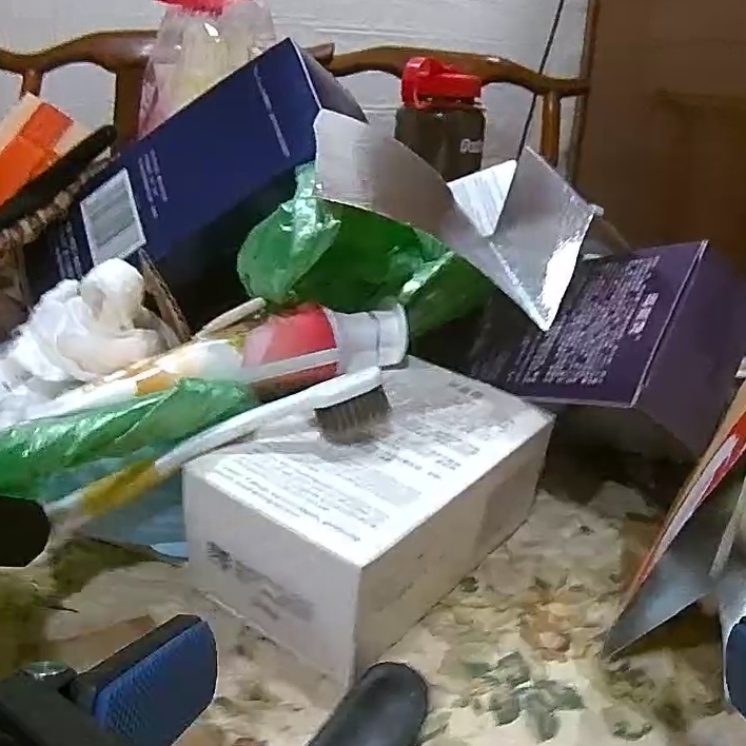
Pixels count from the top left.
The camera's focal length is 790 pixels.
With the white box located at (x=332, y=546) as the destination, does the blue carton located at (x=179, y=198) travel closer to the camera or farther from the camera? closer
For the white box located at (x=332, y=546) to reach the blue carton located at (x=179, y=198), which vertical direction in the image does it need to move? up
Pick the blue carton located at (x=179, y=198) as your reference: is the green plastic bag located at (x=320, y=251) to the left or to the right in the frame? right
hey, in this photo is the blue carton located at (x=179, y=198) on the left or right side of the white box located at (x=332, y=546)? left
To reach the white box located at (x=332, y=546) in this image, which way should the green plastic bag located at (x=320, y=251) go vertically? down
